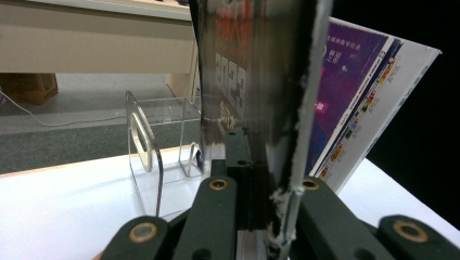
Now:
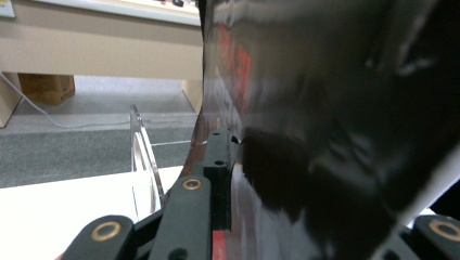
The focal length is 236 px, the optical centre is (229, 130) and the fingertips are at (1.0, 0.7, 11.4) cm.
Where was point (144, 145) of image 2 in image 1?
[143, 124]
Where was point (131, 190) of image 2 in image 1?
[131, 172]
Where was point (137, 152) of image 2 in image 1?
[135, 132]
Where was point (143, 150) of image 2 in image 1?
[142, 129]
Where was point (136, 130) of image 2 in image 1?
[132, 111]
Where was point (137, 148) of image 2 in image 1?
[135, 129]
